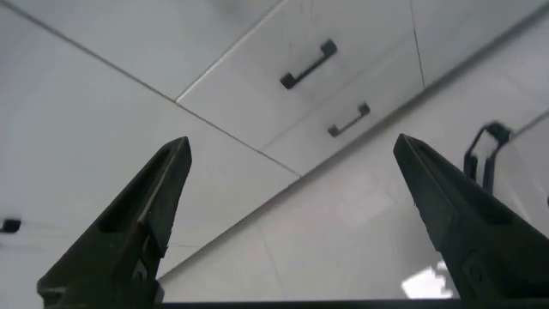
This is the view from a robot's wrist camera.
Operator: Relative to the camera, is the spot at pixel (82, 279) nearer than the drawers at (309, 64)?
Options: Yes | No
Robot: Yes
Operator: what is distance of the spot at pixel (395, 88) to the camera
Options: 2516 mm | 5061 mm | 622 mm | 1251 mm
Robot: 622 mm
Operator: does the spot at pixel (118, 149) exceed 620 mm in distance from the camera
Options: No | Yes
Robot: No
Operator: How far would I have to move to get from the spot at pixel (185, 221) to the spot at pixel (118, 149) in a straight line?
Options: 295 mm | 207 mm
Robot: 295 mm
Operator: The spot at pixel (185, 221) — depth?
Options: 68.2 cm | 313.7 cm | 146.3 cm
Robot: 68.2 cm
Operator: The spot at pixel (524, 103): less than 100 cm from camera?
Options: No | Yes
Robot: Yes
